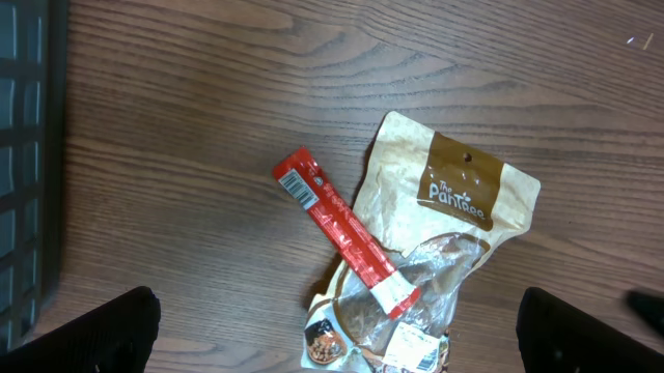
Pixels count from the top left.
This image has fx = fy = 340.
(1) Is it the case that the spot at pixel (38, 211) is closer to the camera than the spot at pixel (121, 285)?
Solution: yep
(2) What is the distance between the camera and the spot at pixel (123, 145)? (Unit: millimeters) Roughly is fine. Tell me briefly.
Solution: 256 millimetres.
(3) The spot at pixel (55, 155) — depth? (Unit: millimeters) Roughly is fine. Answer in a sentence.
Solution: The camera is 234 millimetres from the spot at pixel (55, 155).
